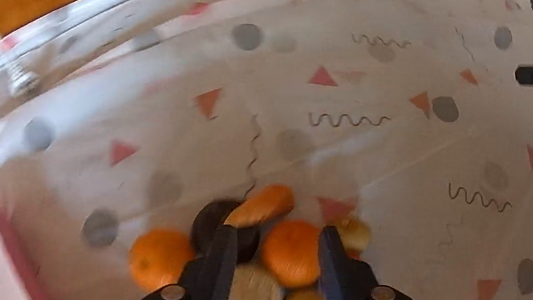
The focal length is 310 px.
Before the grasp: does the carrot fit within a 0.045m grip aperture? Yes or no?
=> yes
closer to camera: the patterned cloth or the carrot?
=> carrot
